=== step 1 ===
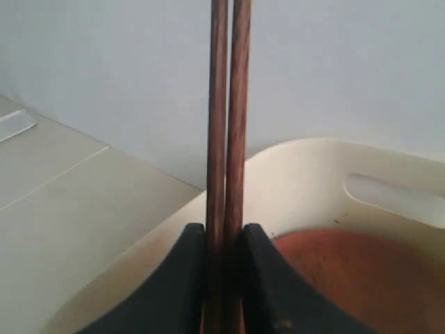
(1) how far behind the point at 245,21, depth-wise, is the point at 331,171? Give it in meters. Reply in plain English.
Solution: The extra depth of the point at 331,171 over the point at 245,21 is 0.163 m.
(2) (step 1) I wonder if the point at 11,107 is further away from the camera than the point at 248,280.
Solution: yep
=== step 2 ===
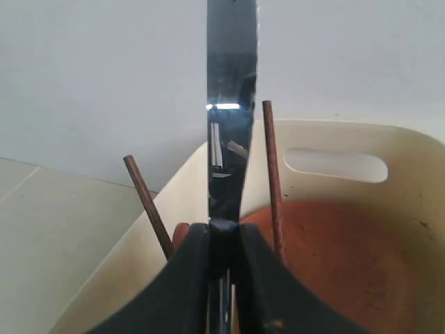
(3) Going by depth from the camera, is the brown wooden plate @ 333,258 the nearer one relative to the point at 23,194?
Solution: yep
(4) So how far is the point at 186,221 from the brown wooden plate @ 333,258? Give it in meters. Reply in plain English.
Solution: The distance separating the point at 186,221 and the brown wooden plate @ 333,258 is roughly 0.107 m.
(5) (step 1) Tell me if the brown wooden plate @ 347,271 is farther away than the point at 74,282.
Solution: nope
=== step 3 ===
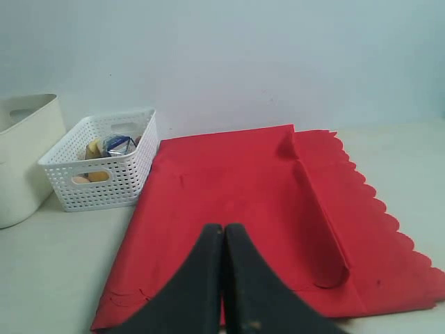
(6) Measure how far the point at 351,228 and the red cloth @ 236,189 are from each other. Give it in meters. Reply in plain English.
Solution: The straight-line distance between the point at 351,228 and the red cloth @ 236,189 is 0.171 m.
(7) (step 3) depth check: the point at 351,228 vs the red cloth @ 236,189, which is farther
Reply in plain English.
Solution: Given the point at 351,228 and the red cloth @ 236,189, the farther one from the lens is the red cloth @ 236,189.
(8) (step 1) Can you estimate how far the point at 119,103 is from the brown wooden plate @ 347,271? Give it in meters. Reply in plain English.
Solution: Going straight from the brown wooden plate @ 347,271 to the point at 119,103 covers 0.414 m.
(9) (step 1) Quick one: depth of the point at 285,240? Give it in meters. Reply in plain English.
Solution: The point at 285,240 has a depth from the camera of 0.288 m.
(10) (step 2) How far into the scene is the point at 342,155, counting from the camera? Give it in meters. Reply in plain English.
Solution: The z-distance from the camera to the point at 342,155 is 0.247 m.
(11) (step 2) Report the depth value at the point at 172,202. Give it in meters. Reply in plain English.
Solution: The z-distance from the camera to the point at 172,202 is 0.244 m.
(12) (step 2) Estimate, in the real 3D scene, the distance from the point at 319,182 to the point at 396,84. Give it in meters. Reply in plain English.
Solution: The point at 319,182 and the point at 396,84 are 0.097 m apart.
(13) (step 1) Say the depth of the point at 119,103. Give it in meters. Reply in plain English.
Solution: In camera coordinates, the point at 119,103 has a depth of 0.537 m.
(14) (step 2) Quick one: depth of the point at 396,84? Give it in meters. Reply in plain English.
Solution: The camera is separated from the point at 396,84 by 0.202 m.
